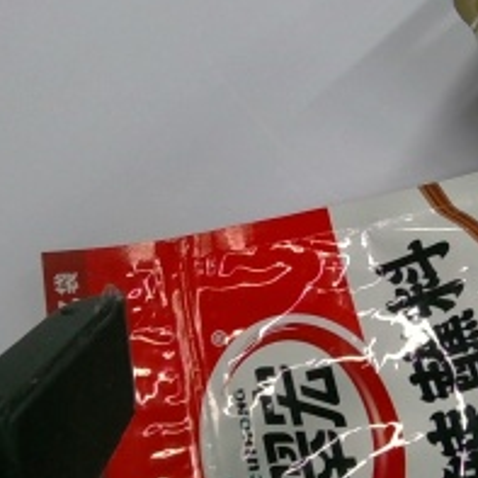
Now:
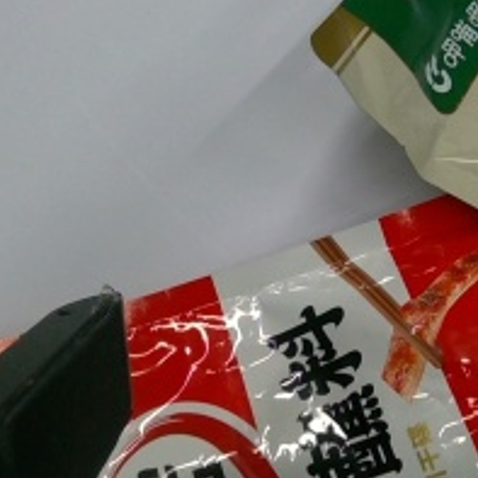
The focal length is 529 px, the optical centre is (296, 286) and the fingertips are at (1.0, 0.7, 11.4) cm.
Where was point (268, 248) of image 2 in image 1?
[375, 192]
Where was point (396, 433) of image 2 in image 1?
out of view
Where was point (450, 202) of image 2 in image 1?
out of view
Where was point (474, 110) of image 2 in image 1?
out of view
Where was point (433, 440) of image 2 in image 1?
out of view
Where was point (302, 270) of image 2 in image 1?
[409, 210]
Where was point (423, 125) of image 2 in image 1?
out of view
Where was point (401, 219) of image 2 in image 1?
out of view
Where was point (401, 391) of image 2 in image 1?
out of view
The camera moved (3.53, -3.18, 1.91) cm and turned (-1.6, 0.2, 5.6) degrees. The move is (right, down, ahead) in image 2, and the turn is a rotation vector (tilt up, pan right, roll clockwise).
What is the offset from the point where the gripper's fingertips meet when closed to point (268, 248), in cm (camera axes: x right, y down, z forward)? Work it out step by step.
In image 1: (375, 192)
Lens distortion: small
With the camera's turn undone = (375, 192) rotated by (1.6, -0.2, -5.6) degrees = (363, 170)
Parallax in x = 363 − 268 = 95 px
Pixels from centre = 363 − 296 = 67 px
Depth = (focal length × move right − pixels from centre × move ahead) / parallax = (529 × 3.53 − 67 × 1.91) / 95 = (1867.37 − 127.97) / 95 = 1739.4 / 95 = 18.3 cm
Right of the camera = (x − centre x) × depth / focal length = (268 − 296) × 18.3 / 529 = -1.0 cm
Down from the camera = (y − centre y) × depth / focal length = (248 − 286) × 18.3 / 529 = -1.3 cm
From the fingertips = (right, down, depth) − fingertips = (-1.0, -1.3, 18.3) − (1.0, 0.7, 11.4) = (-2.0, -2.0, 6.9) cm
Would closing now pinch that exact spot? no
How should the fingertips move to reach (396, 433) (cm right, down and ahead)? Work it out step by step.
In image 1: out of view, so can't triangulate
Depth by eye ≈ 14.9 cm
Right of the camera = (x − centre x) × depth / focal length = (396 − 296) × 14.9 / 529 = 2.8 cm
Down from the camera = (y − centre y) × depth / focal length = (433 − 286) × 14.9 / 529 = 4.1 cm
From the fingertips = (right, down, depth) − fingertips = (2.8, 4.1, 14.9) − (1.0, 0.7, 11.4) = (1.8, 3.4, 3.5) cm
Would closing now pinch that exact spot? no
